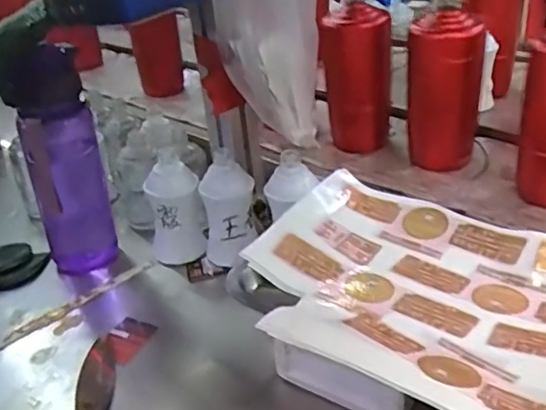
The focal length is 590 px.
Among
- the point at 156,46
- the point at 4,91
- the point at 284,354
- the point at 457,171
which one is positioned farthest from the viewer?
the point at 156,46

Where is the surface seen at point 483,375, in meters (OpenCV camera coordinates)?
(0.135, 0.109, 0.381)

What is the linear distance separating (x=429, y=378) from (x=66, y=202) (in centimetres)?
35.9

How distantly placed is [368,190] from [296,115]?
0.387 feet

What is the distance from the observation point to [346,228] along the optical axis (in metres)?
0.534

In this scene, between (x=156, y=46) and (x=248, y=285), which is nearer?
(x=248, y=285)

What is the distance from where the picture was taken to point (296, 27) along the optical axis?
0.490 m

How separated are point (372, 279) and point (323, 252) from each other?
0.049 meters

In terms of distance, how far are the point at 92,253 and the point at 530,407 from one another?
412 mm

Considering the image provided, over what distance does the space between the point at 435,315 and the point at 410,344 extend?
0.148 feet

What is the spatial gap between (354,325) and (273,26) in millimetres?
248

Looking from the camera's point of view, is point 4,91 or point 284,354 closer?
point 284,354

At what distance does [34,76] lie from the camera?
1.715 ft

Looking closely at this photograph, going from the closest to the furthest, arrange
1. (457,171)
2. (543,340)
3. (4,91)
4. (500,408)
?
(500,408) < (543,340) < (4,91) < (457,171)

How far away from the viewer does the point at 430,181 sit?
656 millimetres

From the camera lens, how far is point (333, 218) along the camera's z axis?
0.542 metres

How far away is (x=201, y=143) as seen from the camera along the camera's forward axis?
0.644 metres

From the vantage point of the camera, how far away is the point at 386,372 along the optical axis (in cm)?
37.0

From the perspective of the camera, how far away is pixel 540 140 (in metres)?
0.587

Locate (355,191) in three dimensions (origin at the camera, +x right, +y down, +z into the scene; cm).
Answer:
(8.0, -1.3, 56.9)

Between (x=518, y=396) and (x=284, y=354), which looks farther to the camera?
(x=284, y=354)

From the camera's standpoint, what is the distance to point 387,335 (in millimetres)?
419

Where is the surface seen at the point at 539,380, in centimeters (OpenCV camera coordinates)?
(16.8, 11.0, 37.4)
